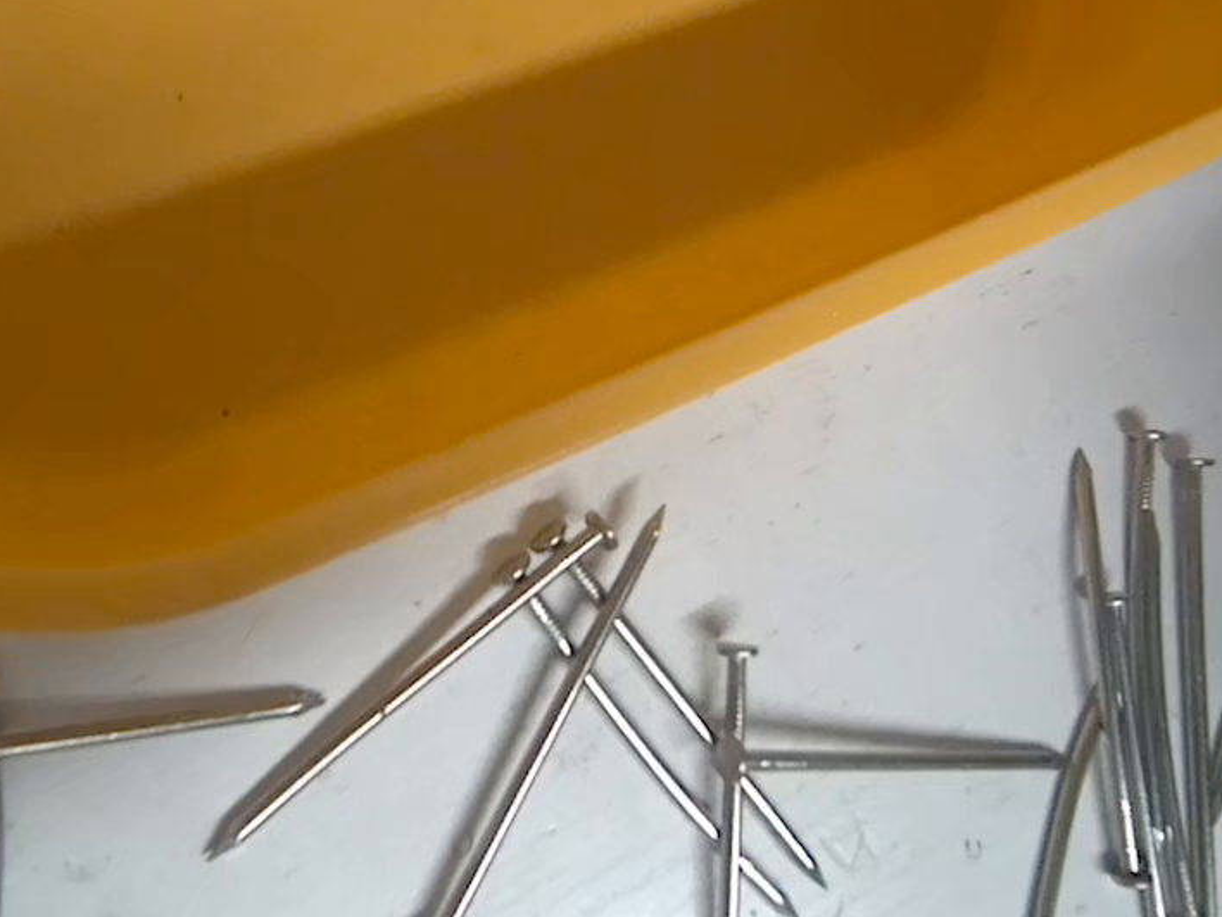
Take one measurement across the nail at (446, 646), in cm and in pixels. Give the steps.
Physical size ≈ 7.4 cm
Endpoints: (209, 843), (600, 520)
Size in pixels = sqrt((600 - 209)^2 + (843 - 520)^2) = 507 px
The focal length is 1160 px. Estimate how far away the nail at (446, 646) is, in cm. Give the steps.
Distance = focal length * physical size / size in pixels = 1160 * 7.4 / 507 = 16.9 cm
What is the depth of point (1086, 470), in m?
0.221
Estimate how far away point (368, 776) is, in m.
0.177
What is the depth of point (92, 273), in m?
0.170
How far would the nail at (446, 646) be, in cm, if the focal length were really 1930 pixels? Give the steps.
Distance = focal length * physical size / size in pixels = 1930 * 7.4 / 507 = 28.2 cm
